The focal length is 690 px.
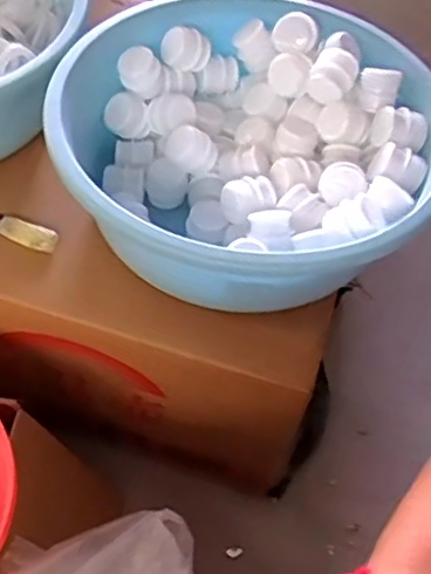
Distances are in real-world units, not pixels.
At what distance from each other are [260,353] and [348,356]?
36.8 centimetres

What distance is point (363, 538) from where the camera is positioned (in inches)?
32.56

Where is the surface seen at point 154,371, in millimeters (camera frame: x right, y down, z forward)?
(-62, 85, 685)

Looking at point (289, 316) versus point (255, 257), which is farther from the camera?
point (289, 316)

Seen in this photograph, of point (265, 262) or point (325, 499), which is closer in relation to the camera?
point (265, 262)

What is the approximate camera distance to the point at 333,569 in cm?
80.5

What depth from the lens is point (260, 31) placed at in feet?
2.492

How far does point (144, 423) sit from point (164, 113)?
1.115ft

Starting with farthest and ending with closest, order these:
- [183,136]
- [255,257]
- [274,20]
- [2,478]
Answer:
[274,20] > [183,136] > [2,478] > [255,257]

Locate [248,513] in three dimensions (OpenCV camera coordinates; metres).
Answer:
(0.040, 0.274, 0.835)

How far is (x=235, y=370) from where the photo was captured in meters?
0.635

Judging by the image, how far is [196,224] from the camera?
26.69 inches

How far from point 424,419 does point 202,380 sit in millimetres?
420

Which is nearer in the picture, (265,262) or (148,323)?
(265,262)

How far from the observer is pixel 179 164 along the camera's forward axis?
699 mm

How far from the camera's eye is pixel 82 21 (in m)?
0.674

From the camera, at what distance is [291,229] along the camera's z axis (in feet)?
2.073

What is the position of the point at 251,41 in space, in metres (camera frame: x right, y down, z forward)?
(0.038, -0.267, 0.760)

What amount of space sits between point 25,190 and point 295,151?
0.926ft

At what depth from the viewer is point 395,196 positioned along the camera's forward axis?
625mm

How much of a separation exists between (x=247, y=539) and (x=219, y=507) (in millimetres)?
50

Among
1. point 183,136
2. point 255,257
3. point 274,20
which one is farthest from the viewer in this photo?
point 274,20

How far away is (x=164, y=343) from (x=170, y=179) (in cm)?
18.3
